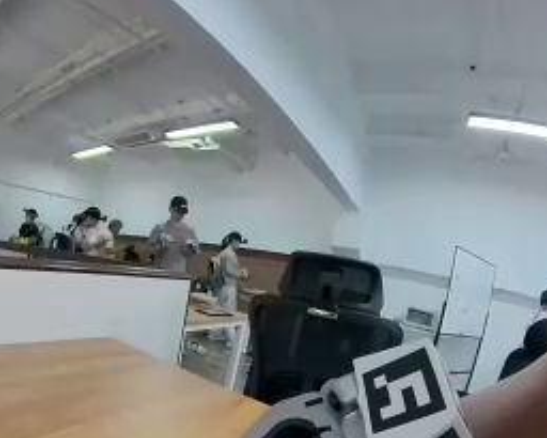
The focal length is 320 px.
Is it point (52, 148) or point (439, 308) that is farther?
point (52, 148)

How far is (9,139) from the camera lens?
4.999m

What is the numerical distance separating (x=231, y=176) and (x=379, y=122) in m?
2.343

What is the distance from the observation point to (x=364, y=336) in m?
1.026

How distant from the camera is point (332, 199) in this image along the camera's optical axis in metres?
4.980

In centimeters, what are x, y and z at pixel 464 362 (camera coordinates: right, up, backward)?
(221.3, -142.7, -335.8)

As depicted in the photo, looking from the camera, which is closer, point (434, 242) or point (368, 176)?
point (434, 242)

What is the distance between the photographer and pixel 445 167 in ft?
14.734

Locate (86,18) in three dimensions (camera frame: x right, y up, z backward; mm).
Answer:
(-1805, 2317, -3025)

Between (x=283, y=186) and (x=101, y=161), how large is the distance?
3.436m

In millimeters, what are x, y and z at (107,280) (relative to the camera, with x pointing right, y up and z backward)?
(-565, -199, -1003)

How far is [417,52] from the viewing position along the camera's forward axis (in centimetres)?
334.9

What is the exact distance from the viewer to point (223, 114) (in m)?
4.815

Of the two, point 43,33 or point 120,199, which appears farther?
point 120,199

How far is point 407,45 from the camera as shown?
10.809ft

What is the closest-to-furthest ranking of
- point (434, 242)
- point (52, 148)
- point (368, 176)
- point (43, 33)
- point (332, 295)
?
point (332, 295), point (43, 33), point (434, 242), point (368, 176), point (52, 148)

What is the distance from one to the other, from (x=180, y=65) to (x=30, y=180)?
382.7 cm

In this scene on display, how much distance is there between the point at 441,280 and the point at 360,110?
232.1 cm

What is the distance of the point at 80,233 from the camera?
10.041 ft

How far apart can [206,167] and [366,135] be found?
2.583 meters

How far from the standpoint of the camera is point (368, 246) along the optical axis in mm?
4574

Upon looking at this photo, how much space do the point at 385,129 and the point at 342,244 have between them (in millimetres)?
1643

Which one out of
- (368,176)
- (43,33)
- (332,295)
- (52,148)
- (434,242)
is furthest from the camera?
(52,148)
